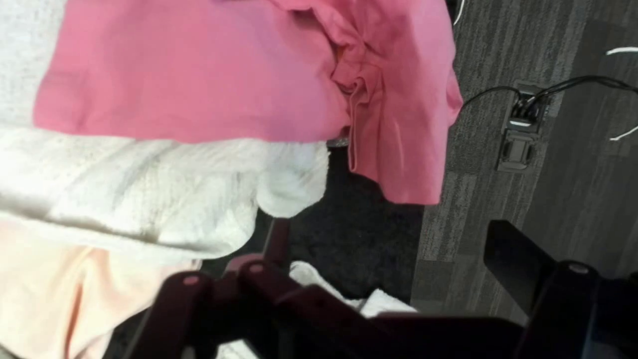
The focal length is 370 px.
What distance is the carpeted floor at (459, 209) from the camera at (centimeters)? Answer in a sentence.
The camera is separated from the carpeted floor at (459, 209) by 145.0 centimeters.
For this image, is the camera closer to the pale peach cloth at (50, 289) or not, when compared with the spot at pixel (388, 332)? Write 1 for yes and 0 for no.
0
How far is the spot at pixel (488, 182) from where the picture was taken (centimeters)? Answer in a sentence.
Along the camera's viewing axis, the spot at pixel (488, 182) is 143.4 centimeters out.
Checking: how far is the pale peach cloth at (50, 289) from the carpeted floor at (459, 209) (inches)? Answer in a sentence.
Taking depth into account, the pale peach cloth at (50, 289) and the carpeted floor at (459, 209) are 55.5 inches apart.
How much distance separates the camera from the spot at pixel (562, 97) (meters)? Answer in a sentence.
The spot at pixel (562, 97) is at a depth of 1.380 meters.
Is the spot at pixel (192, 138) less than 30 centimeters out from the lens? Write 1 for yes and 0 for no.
1
